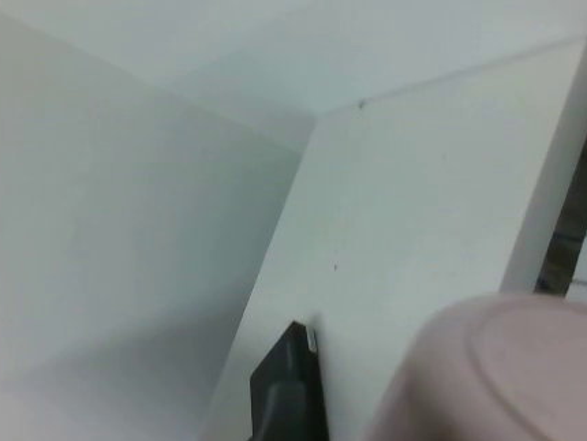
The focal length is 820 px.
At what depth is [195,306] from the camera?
125.2 centimetres

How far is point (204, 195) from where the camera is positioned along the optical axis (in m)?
1.241

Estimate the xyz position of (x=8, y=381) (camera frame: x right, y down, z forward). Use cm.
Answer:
(-39.2, 22.3, 111.7)

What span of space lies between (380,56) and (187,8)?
0.214 metres

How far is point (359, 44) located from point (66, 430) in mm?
693

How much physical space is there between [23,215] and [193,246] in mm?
259

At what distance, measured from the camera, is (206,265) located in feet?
4.118

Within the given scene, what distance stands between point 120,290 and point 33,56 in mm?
351

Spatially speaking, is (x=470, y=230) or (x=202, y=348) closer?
(x=470, y=230)

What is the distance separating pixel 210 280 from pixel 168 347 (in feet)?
0.393

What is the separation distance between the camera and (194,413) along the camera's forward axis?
4.157ft

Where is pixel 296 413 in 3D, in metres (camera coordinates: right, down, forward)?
(0.000, 0.025, 0.105)

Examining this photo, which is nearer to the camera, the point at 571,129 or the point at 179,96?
the point at 571,129

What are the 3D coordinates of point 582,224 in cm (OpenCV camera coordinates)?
(23.2, 0.3, 69.2)

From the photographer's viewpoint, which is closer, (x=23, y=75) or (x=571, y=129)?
(x=571, y=129)

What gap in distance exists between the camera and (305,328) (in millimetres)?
1030

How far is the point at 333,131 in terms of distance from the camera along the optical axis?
116.3 cm

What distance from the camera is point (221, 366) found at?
127.1 cm

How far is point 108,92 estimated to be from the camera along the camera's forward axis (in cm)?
115.2

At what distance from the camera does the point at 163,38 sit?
3.248ft

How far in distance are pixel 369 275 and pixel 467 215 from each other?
0.564 feet
